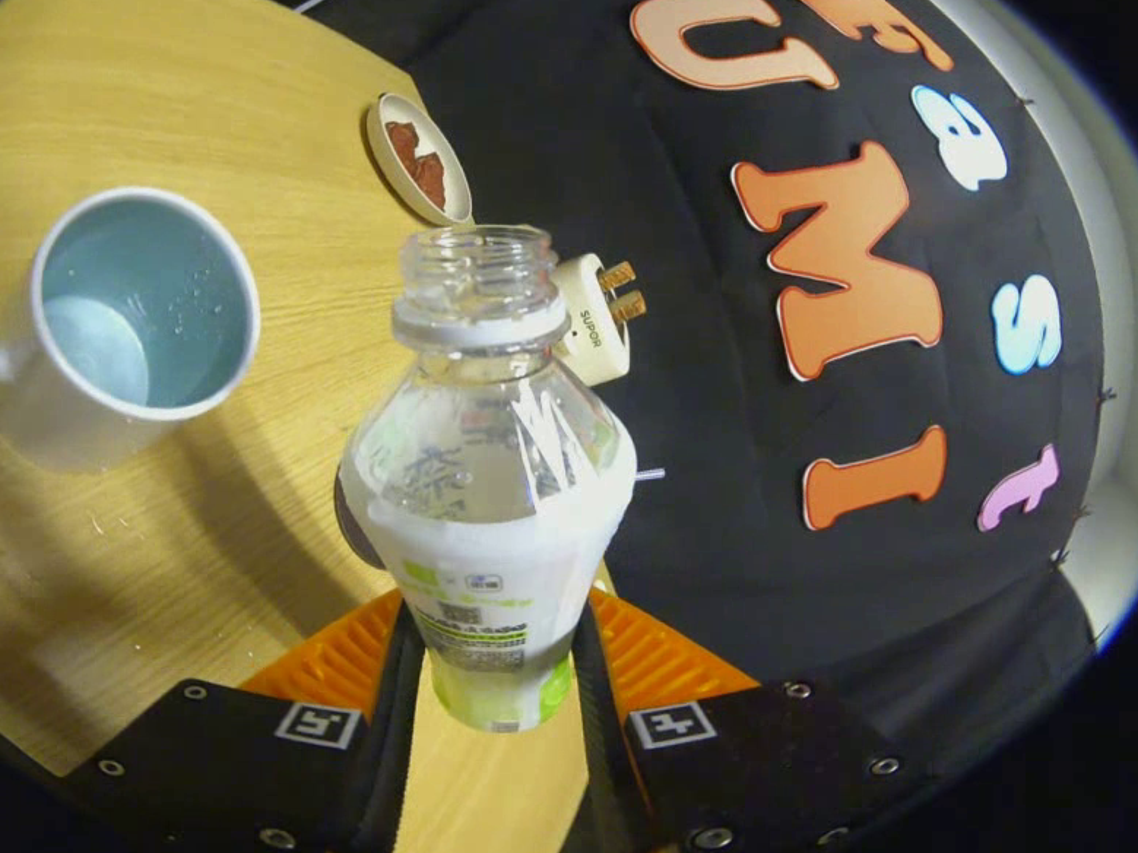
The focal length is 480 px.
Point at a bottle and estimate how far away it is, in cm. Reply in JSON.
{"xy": [488, 492], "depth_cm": 8.0}
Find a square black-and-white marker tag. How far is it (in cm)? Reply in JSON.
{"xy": [319, 725], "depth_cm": 6.3}
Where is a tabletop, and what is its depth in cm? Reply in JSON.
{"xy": [167, 551], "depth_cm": 16.4}
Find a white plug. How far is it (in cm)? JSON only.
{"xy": [596, 317], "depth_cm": 40.2}
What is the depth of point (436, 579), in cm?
8.6
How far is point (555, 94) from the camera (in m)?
0.610
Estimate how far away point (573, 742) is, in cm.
42.3
